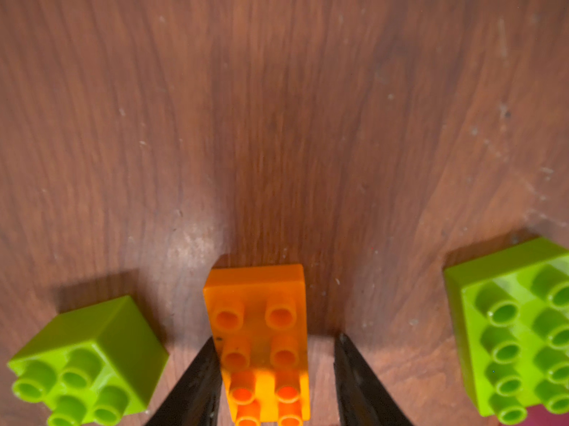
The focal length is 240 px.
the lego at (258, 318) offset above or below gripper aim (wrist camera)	2.5 centimetres up
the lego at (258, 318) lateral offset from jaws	0.8 centimetres to the left
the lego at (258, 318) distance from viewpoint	7.8 centimetres
